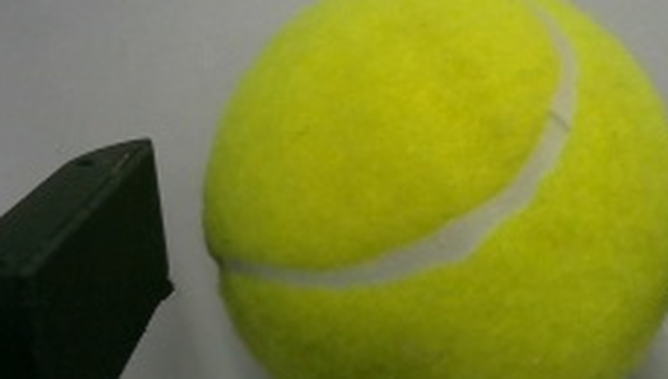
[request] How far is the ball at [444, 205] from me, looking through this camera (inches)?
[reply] 2.6 inches.
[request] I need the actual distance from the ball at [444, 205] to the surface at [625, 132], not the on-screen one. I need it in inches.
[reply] 1.0 inches.
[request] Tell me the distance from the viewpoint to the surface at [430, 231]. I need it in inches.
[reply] 2.6 inches.
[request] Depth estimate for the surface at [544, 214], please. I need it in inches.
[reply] 2.6 inches.
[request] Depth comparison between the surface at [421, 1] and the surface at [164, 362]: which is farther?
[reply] The surface at [164, 362].
